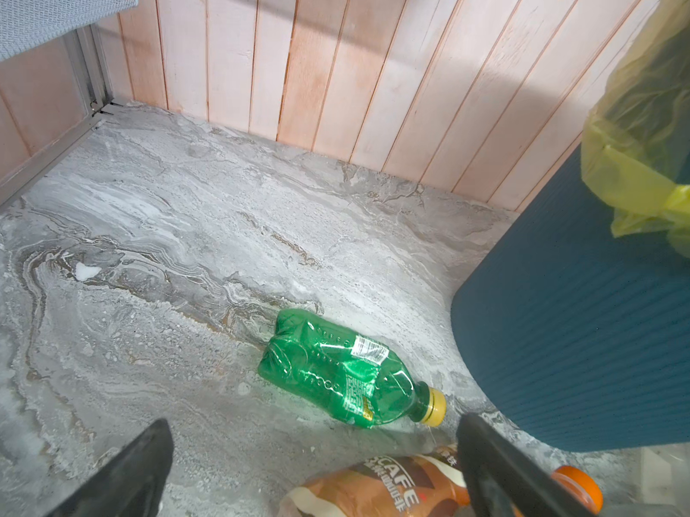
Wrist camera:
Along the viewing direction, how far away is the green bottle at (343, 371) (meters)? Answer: 0.233 meters
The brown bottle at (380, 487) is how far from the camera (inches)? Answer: 6.9 inches
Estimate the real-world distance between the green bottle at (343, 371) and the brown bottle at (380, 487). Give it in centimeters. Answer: 7.7 centimeters
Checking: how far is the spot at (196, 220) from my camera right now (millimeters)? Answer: 323 millimeters
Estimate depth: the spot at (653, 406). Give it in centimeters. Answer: 22.0 centimeters
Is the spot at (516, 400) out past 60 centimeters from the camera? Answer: No
